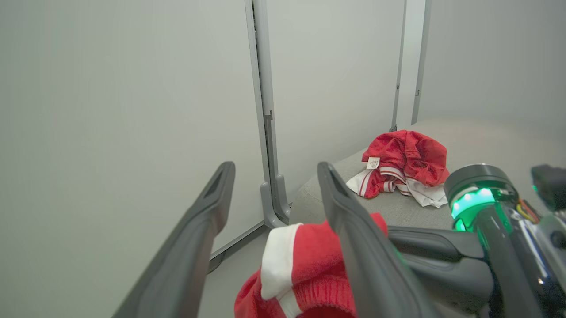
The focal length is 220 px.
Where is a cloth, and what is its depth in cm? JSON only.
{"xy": [411, 171], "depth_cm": 43.1}
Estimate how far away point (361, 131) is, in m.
1.214
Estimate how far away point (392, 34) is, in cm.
117.6
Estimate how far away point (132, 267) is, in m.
0.551
